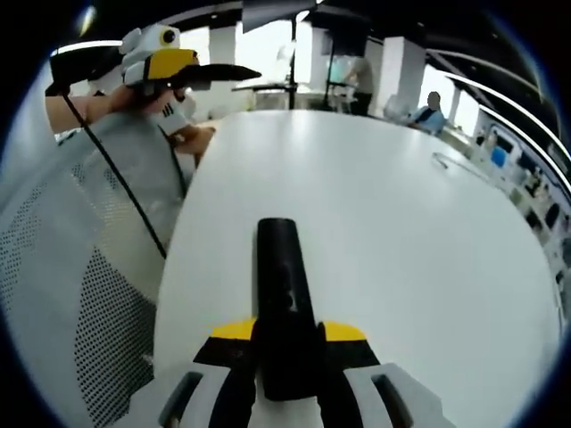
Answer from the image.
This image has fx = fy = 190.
The camera is separated from the black remote seen at x=284, y=295 by 4.5 inches.
The depth of point x=406, y=299 is 5.3 inches.
Out of the white table seen at x=402, y=242 and point x=418, y=315, closest to the camera is point x=418, y=315.
Comparing point x=397, y=254 with point x=226, y=182, the object at greater depth is point x=226, y=182.
